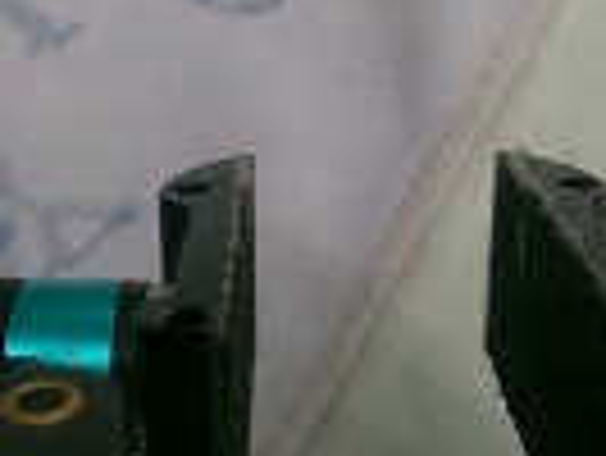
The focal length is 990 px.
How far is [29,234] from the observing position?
119 mm

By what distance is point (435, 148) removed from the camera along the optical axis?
13.0cm

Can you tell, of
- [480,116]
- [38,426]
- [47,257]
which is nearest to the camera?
[38,426]

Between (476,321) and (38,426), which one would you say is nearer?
(38,426)

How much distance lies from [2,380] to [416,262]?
68mm

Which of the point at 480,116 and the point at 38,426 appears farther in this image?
the point at 480,116

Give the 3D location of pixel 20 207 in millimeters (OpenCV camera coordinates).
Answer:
(-35, -3, 123)

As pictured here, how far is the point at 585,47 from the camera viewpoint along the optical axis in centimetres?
14.7

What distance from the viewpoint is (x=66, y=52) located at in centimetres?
14.3

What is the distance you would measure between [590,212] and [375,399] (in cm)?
4.4

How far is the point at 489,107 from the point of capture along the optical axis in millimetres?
139

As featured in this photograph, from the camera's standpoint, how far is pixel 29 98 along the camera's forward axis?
137mm

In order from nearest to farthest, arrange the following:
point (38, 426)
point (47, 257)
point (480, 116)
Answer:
1. point (38, 426)
2. point (47, 257)
3. point (480, 116)

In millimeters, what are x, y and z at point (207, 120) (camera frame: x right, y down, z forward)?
(-13, -14, 129)

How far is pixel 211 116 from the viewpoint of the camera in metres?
0.130

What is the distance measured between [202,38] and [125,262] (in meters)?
0.043

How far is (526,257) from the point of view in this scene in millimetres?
91

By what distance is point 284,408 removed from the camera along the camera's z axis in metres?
0.121

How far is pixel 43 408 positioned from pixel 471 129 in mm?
80

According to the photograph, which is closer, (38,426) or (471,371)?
(38,426)

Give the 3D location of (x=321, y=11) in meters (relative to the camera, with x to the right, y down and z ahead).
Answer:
(0.003, -0.031, 0.141)

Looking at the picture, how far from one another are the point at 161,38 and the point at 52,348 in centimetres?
7.3
